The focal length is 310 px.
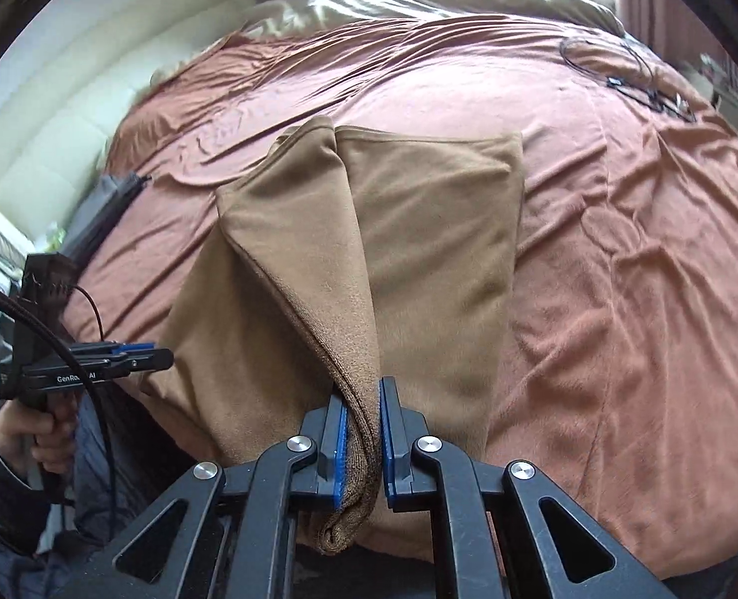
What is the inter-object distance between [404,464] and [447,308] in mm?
142

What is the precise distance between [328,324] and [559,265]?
0.200 meters

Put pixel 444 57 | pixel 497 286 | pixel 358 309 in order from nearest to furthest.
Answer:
pixel 358 309 → pixel 497 286 → pixel 444 57

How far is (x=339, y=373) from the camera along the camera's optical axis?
11.9 centimetres

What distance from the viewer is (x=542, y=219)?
0.824 ft

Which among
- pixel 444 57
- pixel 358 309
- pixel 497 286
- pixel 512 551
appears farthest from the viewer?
pixel 444 57

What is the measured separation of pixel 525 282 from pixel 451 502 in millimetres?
205

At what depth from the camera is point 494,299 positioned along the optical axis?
0.202 meters

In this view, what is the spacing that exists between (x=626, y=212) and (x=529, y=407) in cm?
22.6

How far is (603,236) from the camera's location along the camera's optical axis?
22.3cm

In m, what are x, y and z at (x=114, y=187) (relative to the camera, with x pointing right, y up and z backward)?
(-0.684, 0.309, -0.590)

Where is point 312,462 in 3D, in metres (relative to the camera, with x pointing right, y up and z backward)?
(-0.016, -0.046, -0.080)

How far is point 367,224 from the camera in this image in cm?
25.5

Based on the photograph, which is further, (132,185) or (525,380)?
(132,185)

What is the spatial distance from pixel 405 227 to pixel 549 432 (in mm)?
190

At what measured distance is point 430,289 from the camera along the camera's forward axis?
219 mm

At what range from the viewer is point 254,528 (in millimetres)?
50

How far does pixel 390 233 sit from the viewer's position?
24.8 centimetres

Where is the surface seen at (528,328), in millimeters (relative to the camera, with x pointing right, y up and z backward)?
(117, -20, -207)

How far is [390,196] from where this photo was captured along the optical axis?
0.265 meters

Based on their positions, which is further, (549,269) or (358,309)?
(549,269)

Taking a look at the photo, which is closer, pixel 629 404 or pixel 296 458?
pixel 296 458
